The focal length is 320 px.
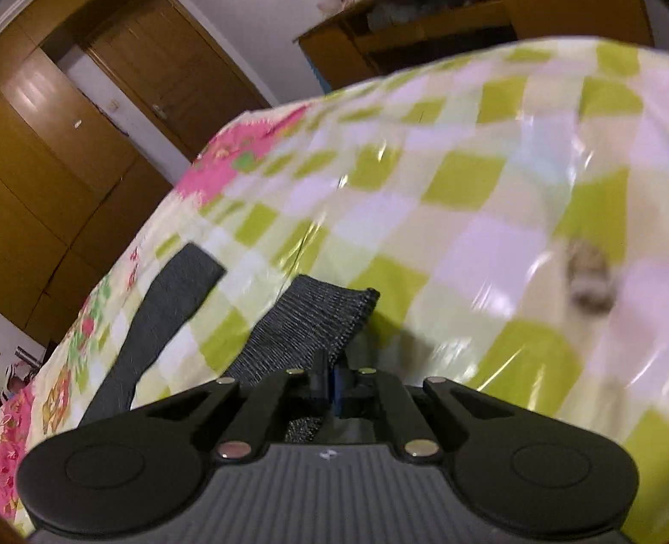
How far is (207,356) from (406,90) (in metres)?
0.403

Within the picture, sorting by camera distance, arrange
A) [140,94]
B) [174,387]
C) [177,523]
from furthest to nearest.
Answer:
[140,94]
[174,387]
[177,523]

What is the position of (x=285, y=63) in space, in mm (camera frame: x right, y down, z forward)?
(-388, -1692, 2144)

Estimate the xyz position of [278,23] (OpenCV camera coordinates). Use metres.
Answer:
(-0.388, -1.784, 1.731)

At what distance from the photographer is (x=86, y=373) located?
1.575ft

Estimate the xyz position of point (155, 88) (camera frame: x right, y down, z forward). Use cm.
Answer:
(-145.8, -152.0, 197.6)

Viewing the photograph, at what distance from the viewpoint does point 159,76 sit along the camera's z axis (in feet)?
6.399

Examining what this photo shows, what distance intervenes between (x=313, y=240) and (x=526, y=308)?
19.5cm

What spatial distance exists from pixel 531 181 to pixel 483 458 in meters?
0.191

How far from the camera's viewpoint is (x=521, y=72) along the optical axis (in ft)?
0.745

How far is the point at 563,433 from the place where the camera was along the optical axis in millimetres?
51

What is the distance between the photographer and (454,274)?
184 millimetres

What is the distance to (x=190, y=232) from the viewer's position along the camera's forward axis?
1.614 feet

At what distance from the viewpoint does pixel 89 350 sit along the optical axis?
0.533 meters

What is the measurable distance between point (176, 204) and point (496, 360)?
2.709 feet

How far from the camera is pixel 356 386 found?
0.093 m

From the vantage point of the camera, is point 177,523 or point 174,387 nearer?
point 177,523

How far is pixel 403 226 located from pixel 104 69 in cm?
278.0

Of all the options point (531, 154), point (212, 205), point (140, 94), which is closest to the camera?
point (531, 154)

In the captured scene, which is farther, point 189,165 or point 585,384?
point 189,165

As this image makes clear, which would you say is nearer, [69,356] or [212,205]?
[212,205]

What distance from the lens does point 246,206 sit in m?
0.423
